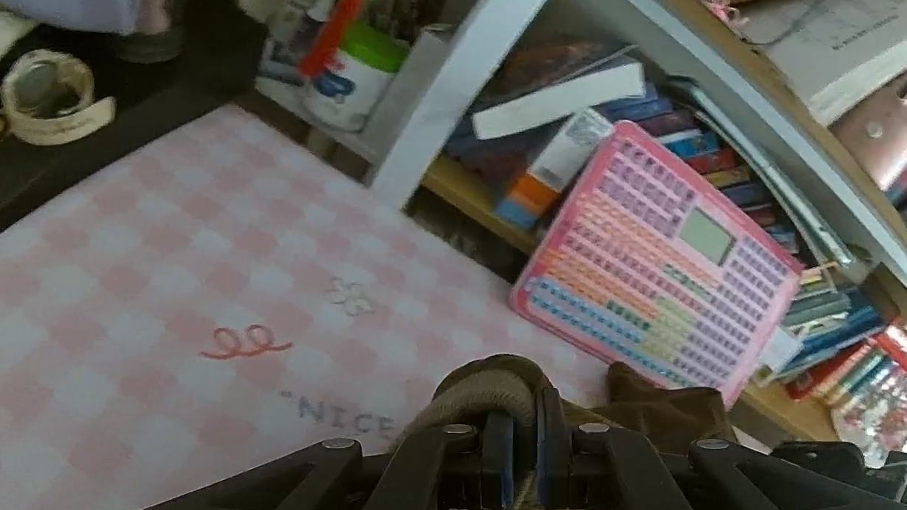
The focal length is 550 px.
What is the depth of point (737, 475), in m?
0.08
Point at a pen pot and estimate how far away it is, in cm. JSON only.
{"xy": [354, 79], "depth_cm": 52.4}
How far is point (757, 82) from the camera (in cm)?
49.3
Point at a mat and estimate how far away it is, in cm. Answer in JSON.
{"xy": [125, 292], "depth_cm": 26.0}
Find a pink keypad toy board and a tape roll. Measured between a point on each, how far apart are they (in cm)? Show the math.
Pink keypad toy board: at (655, 263), depth ≈ 55.6 cm
Tape roll: at (90, 130), depth ≈ 26.8 cm
Gap in the image plane ≈ 43.0 cm
Depth gap = 55.6 - 26.8 = 28.8 cm
Distance = √(gap in the image plane² + depth gap²) = √(43.0² + 28.8²) = 51.8 cm
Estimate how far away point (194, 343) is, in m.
0.28
